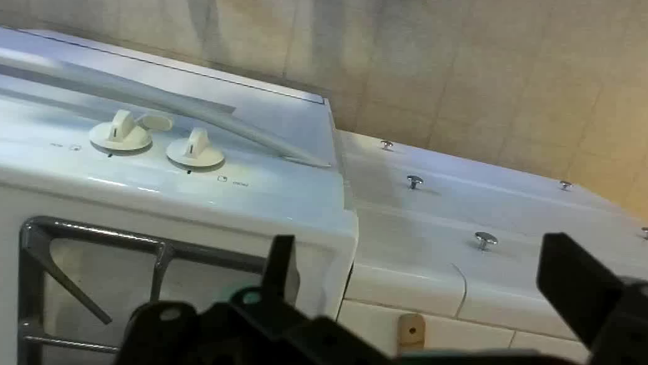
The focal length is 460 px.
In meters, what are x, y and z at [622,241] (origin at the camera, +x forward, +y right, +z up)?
(0.781, 0.520, -0.103)

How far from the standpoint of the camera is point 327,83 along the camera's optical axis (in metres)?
1.220

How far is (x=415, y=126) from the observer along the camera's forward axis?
4.161 ft

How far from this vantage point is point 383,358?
0.283ft

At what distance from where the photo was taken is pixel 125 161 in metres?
0.466

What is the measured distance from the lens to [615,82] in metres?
1.214

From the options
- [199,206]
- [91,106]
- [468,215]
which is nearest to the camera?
[199,206]

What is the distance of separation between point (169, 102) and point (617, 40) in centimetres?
115.5

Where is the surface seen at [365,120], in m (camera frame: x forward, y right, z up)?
(1.255, 0.114, 0.171)

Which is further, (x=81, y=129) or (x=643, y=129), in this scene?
(x=643, y=129)

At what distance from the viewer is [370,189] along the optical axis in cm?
72.5

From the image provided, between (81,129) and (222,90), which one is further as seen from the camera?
(222,90)

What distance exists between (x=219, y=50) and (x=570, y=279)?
1.164 meters

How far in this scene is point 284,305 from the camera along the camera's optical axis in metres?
0.113

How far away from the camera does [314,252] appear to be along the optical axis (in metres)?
0.443

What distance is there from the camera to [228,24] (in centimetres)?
116.5

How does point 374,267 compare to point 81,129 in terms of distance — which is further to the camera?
point 81,129

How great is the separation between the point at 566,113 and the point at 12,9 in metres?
1.454

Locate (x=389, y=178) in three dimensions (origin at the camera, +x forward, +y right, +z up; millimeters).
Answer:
(807, 116, 8)

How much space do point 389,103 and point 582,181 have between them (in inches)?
24.19

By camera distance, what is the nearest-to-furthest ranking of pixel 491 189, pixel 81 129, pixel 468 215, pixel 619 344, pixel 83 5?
pixel 619 344 → pixel 81 129 → pixel 468 215 → pixel 491 189 → pixel 83 5

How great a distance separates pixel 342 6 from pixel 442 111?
15.14 inches

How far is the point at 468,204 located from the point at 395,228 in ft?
0.810
